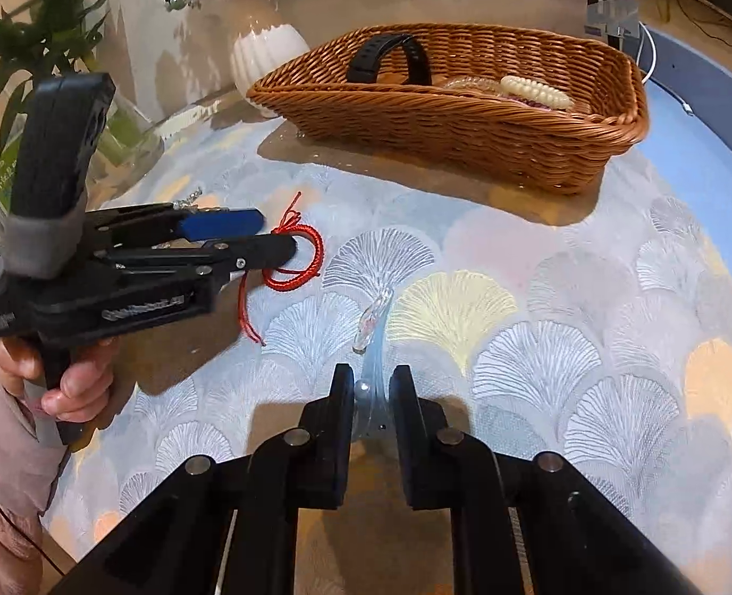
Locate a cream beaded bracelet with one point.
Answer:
(537, 92)

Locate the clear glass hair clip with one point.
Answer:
[372, 358]

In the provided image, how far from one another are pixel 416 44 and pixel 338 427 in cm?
23.5

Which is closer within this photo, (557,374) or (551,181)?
(557,374)

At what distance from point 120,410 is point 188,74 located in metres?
0.488

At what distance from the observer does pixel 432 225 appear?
0.173 meters

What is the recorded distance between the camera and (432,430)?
84 millimetres

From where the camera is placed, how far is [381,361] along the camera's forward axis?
0.139m

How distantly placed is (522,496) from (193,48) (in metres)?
0.585

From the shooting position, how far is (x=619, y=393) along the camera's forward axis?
10.1 centimetres

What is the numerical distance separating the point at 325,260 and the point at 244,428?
0.323 feet

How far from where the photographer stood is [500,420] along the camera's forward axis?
11.2cm

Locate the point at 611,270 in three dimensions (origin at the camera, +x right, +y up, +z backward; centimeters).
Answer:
(12.3, 1.3, -12.9)

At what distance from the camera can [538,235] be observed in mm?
152

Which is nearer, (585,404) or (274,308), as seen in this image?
(585,404)

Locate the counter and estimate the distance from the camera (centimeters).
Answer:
(614, 320), 11.7 centimeters

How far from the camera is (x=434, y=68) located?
26.8cm

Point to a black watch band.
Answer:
[388,63]

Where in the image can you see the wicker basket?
(481, 113)

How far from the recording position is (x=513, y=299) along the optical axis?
0.138 m

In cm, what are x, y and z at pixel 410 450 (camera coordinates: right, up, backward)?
(1.1, -4.0, -7.8)

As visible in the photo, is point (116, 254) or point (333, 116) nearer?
point (116, 254)
